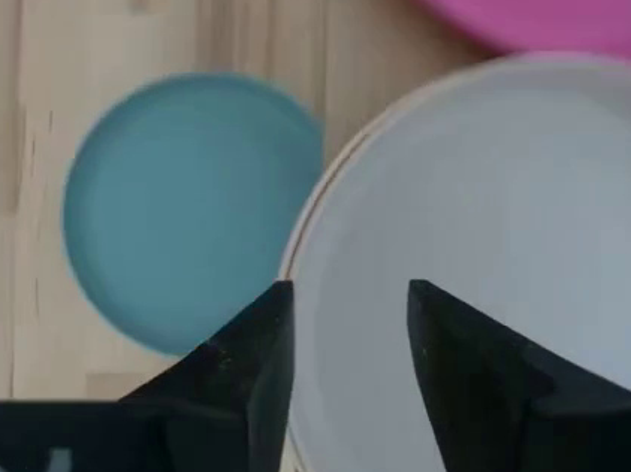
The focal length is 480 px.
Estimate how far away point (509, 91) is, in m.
0.168
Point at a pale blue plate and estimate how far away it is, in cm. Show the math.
Position in the image: (187, 205)
Edge pixels: (124, 334), (236, 75)
Apparent size = √((236 − 124)² + (334 − 75)²) = 282 px
True size ≈ 19.2 cm
Depth = focal length × true size ÷ apparent size = 480 × 19.2 ÷ 282 = 32.7 cm
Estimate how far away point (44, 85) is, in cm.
32.4
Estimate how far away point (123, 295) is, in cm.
32.8
